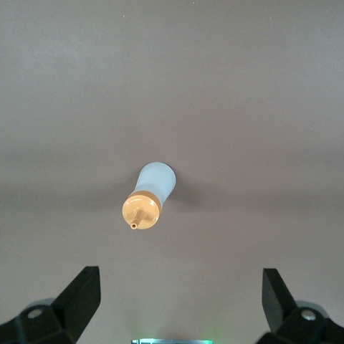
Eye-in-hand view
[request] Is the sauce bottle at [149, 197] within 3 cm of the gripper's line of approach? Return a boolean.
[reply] False
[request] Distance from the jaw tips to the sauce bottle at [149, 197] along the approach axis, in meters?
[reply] That'd be 0.228 m.
